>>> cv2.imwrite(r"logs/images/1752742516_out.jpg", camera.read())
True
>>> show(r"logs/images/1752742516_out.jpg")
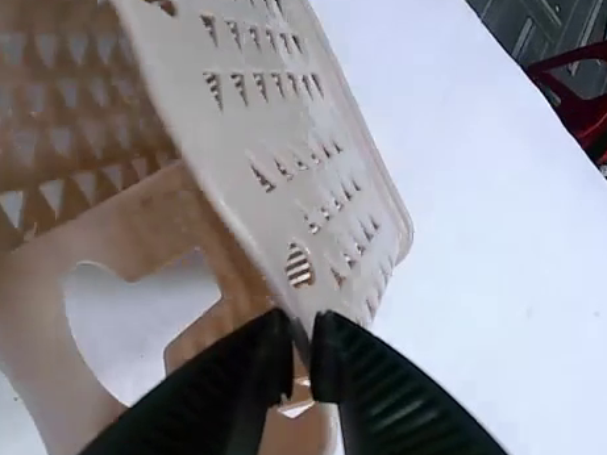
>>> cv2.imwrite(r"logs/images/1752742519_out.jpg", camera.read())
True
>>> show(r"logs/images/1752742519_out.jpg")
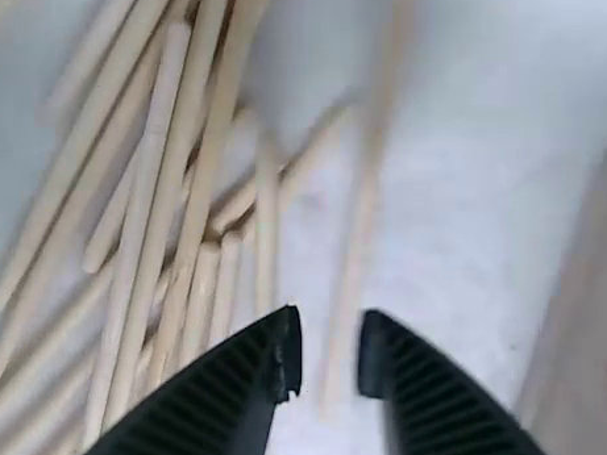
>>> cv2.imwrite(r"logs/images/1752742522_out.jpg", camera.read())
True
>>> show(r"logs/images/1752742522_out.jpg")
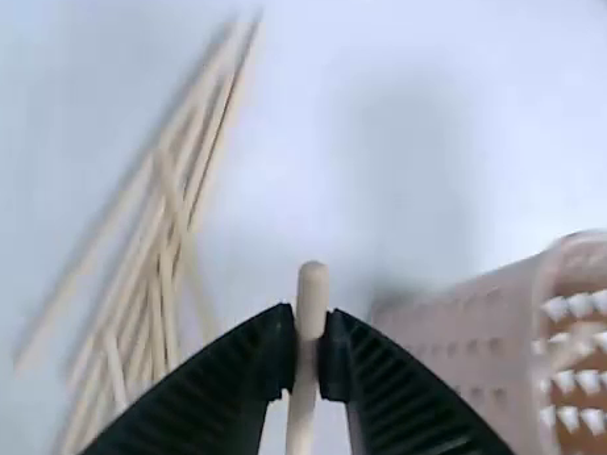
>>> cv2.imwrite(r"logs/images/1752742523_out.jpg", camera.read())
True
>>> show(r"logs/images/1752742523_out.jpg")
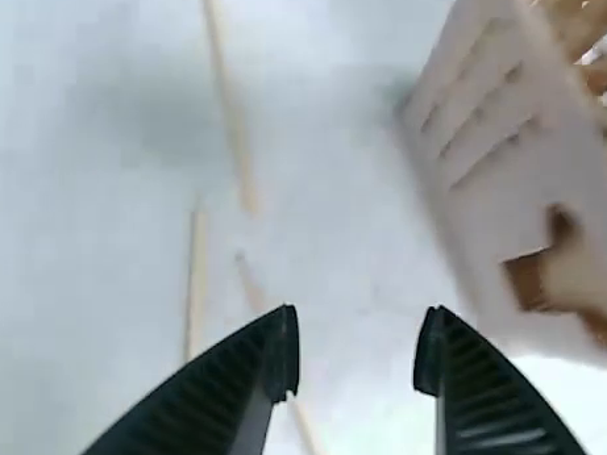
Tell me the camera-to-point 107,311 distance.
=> About 284 mm
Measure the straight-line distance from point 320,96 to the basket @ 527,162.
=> About 145 mm
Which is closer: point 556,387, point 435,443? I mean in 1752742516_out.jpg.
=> Point 435,443
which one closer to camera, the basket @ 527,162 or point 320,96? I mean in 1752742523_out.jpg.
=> The basket @ 527,162
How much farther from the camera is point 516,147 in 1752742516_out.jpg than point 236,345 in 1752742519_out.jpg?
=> 277 mm
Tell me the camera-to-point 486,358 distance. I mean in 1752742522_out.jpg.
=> About 188 mm
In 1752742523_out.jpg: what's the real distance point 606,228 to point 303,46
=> About 203 mm
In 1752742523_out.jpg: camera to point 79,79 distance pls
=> About 309 mm
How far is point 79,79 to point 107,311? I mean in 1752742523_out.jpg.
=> About 117 mm
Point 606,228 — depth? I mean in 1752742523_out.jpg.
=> About 147 mm
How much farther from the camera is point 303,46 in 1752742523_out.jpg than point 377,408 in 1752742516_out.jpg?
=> 210 mm
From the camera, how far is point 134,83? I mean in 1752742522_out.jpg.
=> About 292 mm
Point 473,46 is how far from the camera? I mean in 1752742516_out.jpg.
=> About 391 mm
